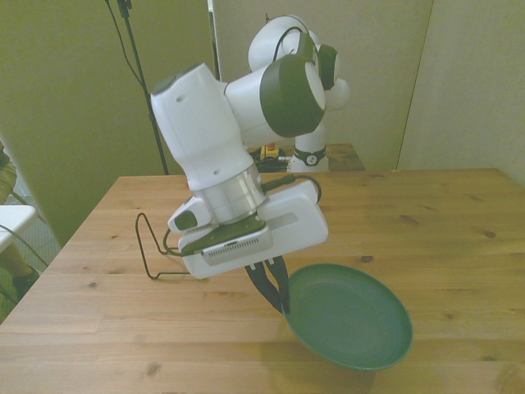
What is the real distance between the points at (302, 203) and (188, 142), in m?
0.151
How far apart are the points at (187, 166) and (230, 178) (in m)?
0.053
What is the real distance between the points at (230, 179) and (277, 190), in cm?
6.6
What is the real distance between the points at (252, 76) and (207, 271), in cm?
26.7
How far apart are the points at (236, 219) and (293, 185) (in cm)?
8.2
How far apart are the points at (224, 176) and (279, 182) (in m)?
0.072
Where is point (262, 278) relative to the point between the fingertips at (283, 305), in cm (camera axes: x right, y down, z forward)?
-3.1, -4.7, -2.6
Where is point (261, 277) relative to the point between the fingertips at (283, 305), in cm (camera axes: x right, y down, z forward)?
-3.3, -4.8, -2.7
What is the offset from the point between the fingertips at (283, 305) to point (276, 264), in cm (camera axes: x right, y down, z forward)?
-1.1, -6.9, -3.8
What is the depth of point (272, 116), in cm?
38.6
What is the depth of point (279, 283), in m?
0.447
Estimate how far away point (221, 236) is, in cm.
42.7
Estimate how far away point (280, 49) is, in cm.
53.0
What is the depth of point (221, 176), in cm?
36.7
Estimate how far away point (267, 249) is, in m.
0.420
